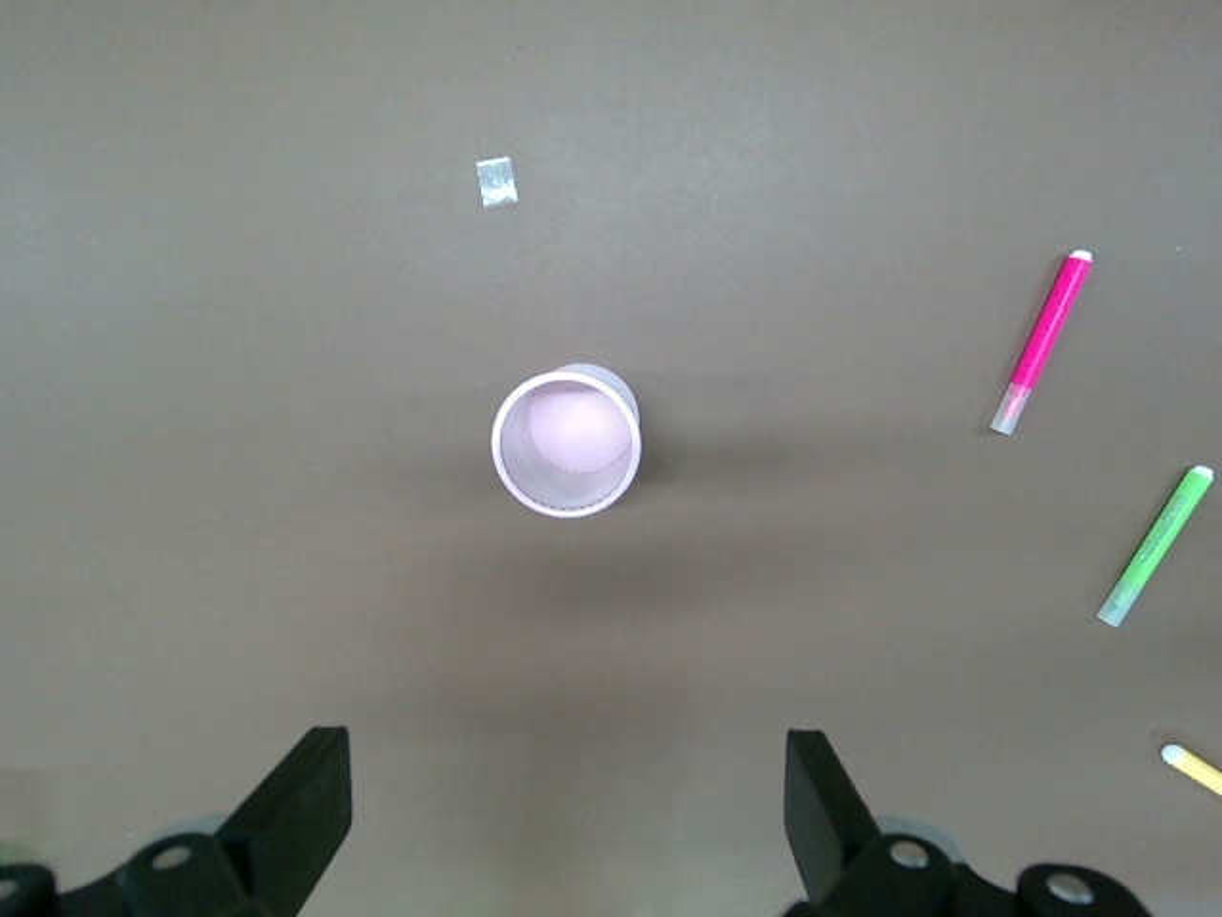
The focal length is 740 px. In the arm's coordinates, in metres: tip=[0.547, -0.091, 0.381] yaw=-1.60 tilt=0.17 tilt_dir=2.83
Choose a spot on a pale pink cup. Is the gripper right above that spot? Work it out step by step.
Pale pink cup: at (566, 444)
Spot straight below the gripper: (626, 423)
Error right in the image ≈ -0.044 m
Error up in the image ≈ -0.014 m
Image right, in the arm's axes = (cos(yaw), sin(yaw)) = (cos(-1.60), sin(-1.60)) = (-0.029, -1.000)
Image up, in the arm's axes = (-sin(yaw), cos(yaw)) = (1.000, -0.029)
Move = error right × image right + error up × image up = -0.044 × (-0.029, -1.000) + (-0.014) × (1.000, -0.029) = (-0.013, 0.044) m
New position = tip + move = (0.547, -0.091) + (-0.013, 0.044) = (0.534, -0.047) m
Length of the move = √((-0.013)² + 0.044²) = 0.046 m
Lined up (within 0.02 m)? 0.046 ≥ 0.02, so no
